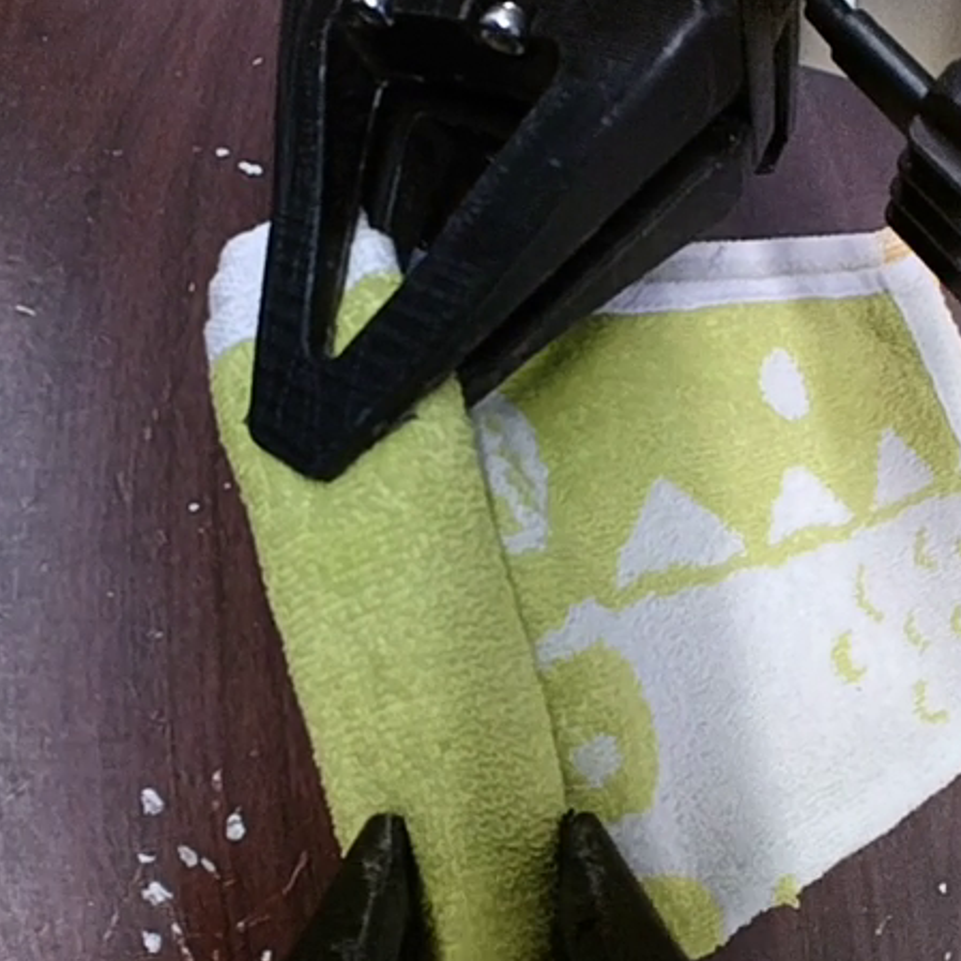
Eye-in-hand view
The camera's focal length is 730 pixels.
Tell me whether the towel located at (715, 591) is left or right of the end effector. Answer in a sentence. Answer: Aligning the TCP with the towel located at (715, 591) requires a shift to the right.
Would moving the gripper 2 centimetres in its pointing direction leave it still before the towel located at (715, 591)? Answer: yep
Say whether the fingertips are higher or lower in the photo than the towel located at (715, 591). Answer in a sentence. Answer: The fingertips are lower in the photo.
